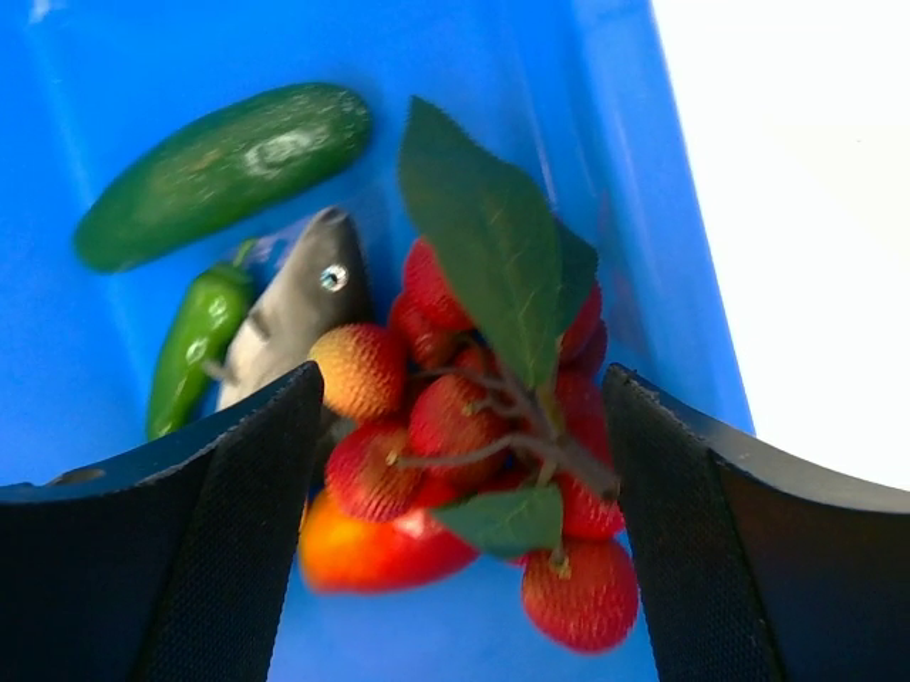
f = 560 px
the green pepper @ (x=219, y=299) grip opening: 3.0 centimeters
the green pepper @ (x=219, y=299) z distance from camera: 26.6 centimeters
